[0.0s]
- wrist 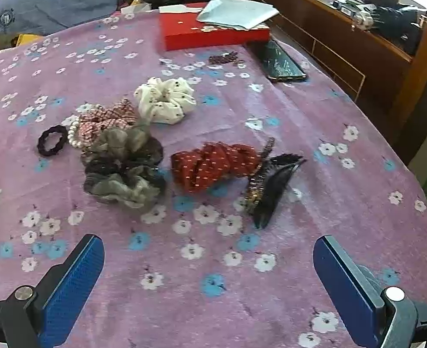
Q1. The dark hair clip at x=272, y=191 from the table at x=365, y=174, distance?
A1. Straight line: 154 mm.

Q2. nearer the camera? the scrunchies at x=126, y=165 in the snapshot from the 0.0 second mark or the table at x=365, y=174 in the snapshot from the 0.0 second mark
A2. The scrunchies is nearer.

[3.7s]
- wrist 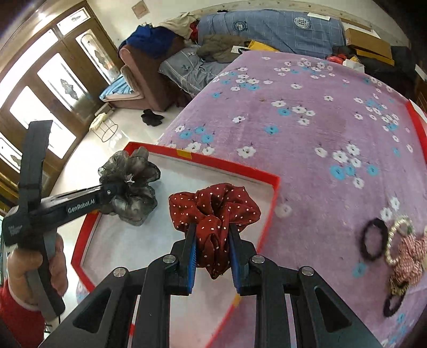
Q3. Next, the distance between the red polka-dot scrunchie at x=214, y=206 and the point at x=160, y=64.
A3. The distance is about 1708 mm.

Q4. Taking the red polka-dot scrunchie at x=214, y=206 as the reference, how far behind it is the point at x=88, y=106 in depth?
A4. 2137 mm.

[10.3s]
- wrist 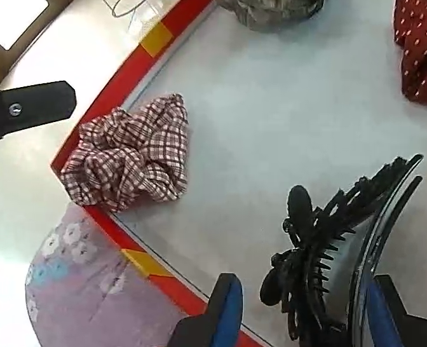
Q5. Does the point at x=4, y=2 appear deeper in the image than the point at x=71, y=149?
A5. yes

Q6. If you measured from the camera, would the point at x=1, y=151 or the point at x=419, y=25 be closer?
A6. The point at x=419, y=25 sits closer.

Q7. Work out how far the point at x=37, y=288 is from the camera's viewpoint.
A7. Depth: 278 mm.

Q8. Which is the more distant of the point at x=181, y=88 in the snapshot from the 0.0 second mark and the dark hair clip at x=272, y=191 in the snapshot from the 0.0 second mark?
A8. My answer is the point at x=181, y=88 in the snapshot from the 0.0 second mark.

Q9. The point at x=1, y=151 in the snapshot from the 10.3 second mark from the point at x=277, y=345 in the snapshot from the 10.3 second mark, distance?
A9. Around 2597 mm.

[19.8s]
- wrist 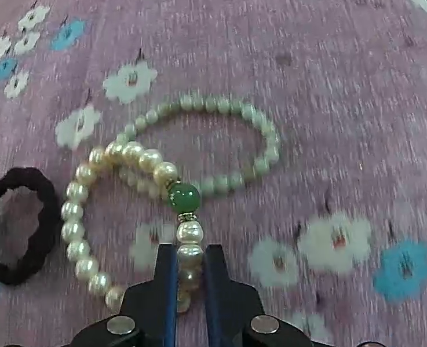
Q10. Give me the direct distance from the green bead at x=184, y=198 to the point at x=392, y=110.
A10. About 93 mm.

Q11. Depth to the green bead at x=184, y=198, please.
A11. The camera is 136 mm from the green bead at x=184, y=198.

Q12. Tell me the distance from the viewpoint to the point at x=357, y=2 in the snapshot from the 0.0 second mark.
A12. Estimated at 489 mm.

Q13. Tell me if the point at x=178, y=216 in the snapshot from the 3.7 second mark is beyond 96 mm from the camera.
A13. yes

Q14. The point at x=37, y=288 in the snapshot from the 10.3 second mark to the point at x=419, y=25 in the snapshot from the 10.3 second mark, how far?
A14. That's roughly 317 mm.

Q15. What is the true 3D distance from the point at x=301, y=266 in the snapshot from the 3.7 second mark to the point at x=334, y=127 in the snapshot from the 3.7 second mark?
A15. The distance is about 234 mm.

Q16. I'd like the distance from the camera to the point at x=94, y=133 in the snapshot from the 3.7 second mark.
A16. It's 2268 mm away.

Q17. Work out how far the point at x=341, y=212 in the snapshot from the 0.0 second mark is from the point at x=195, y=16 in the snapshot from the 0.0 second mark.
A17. Around 542 mm.

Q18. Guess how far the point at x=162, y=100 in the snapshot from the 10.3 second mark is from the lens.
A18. Somewhere near 245 mm.

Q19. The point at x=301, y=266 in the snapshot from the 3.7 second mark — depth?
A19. Somewhere near 151 mm.

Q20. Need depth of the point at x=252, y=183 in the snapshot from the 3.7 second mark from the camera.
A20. Roughly 206 mm from the viewpoint.

